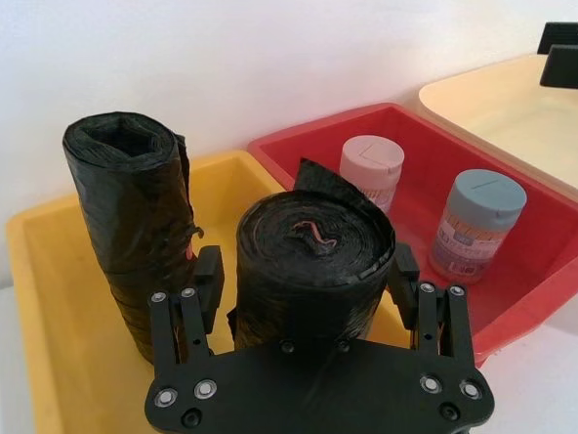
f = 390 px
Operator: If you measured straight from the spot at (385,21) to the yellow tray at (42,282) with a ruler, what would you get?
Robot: 37.0 cm
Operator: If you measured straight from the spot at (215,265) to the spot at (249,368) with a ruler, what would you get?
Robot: 5.8 cm
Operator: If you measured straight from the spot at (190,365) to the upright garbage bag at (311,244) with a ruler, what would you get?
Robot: 5.1 cm
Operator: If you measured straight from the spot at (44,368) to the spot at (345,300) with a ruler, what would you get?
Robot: 16.5 cm
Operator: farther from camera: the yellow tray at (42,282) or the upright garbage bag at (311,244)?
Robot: the yellow tray
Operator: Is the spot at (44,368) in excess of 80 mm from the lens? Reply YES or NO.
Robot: YES
